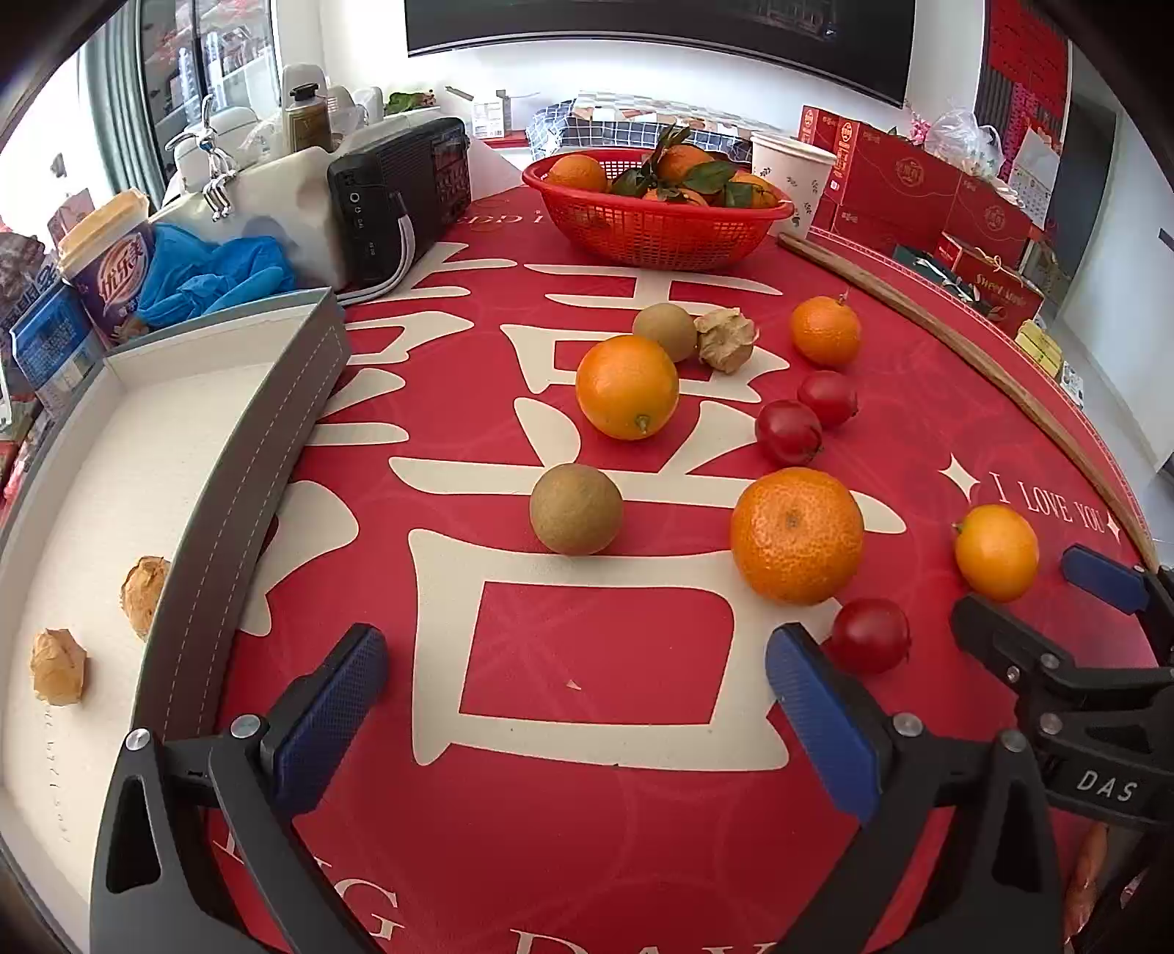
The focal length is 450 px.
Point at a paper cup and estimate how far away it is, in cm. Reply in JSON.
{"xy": [797, 166], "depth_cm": 23.7}
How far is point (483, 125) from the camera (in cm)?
119.0
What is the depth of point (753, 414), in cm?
16.7
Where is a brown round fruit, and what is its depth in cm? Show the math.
Location: (577, 505)
Edge pixels: (529, 509), (622, 509)
Size in pixels = 622 - 529 = 93 px
Physical size ~ 2.5 cm
Distance from the camera = focal length * physical size / size in pixels = 450 * 2.5 / 93 = 12.1 cm
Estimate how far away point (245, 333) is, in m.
0.165
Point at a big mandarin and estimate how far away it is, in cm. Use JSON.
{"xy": [797, 525], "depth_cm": 10.2}
